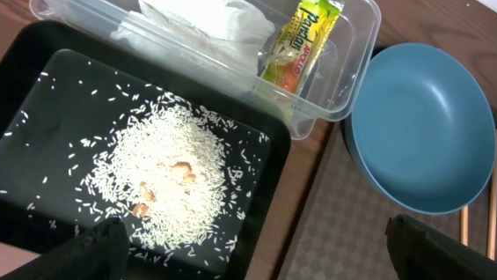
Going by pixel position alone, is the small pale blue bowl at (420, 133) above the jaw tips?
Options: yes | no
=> yes
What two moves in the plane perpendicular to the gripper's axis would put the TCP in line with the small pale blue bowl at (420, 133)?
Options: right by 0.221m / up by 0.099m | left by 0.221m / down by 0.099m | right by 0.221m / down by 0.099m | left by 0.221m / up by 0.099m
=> right by 0.221m / down by 0.099m
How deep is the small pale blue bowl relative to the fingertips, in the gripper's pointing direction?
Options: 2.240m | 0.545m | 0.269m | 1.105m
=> 0.269m
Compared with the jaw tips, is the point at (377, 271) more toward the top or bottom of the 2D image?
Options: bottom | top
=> bottom
